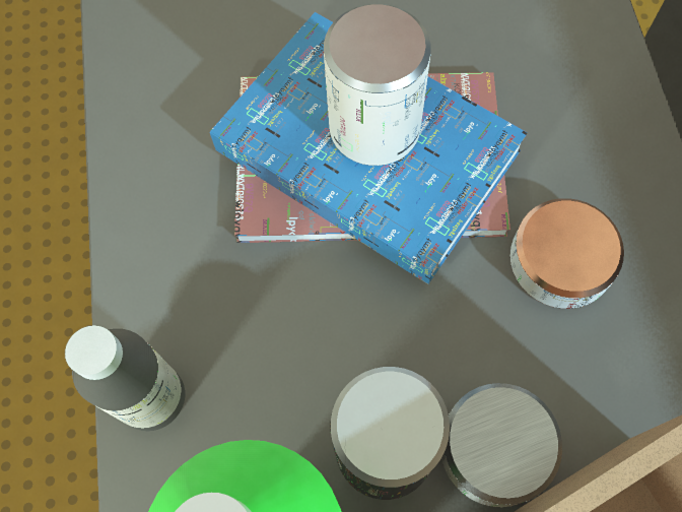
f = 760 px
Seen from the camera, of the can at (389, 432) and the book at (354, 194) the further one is the book.
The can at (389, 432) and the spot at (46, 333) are 1.144 m apart.
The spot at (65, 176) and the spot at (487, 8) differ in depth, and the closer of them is the spot at (487, 8).
